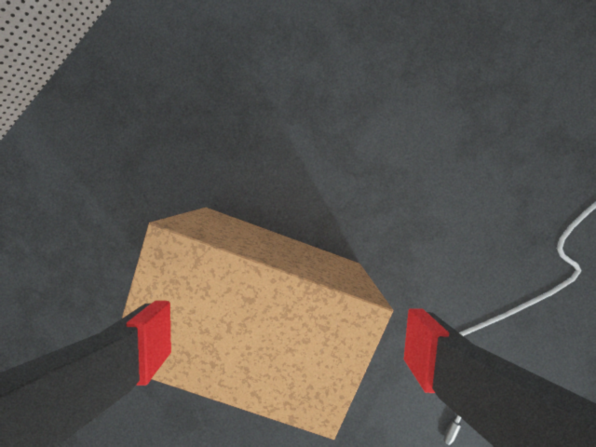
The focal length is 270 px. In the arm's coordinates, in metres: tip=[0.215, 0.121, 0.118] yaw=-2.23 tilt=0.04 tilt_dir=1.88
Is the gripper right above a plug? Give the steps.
Plug: pixel (452, 429)
Spot straight below the gripper: (292, 287)
Offset right in the image: about 0.161 m
Offset up in the image: about -0.173 m
Image right, in the arm's axes = (cos(yaw), sin(yaw)) = (cos(-2.23), sin(-2.23)) = (-0.612, -0.790)
Image up, in the arm's axes = (-sin(yaw), cos(yaw)) = (0.790, -0.612)
Move = offset right * image right + offset up * image up = 0.161 * (-0.612, -0.790) + (-0.173) * (0.790, -0.612) = (-0.235, -0.021) m
Goal = tip + move = (0.215, 0.121) + (-0.235, -0.021) = (-0.020, 0.100) m
Distance to move = sqrt((-0.235)^2 + (-0.021)^2) = 0.236 m
Lined up (within 0.02 m)? 0.236 >= 0.02, so no
